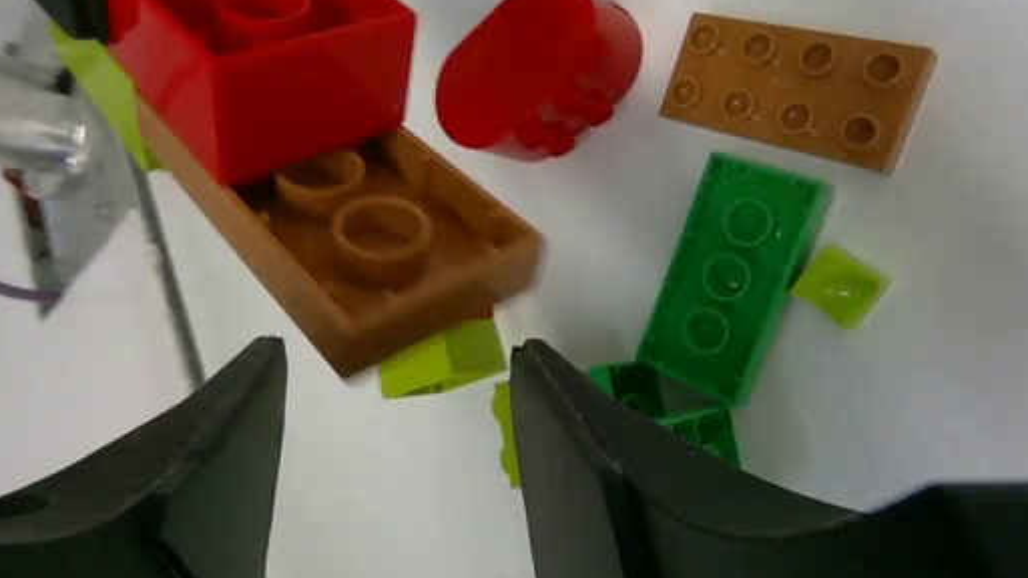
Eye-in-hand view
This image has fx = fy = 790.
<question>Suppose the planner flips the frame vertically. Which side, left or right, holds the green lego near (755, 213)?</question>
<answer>right</answer>
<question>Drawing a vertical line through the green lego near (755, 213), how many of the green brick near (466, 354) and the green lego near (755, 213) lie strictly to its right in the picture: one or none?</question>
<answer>none</answer>
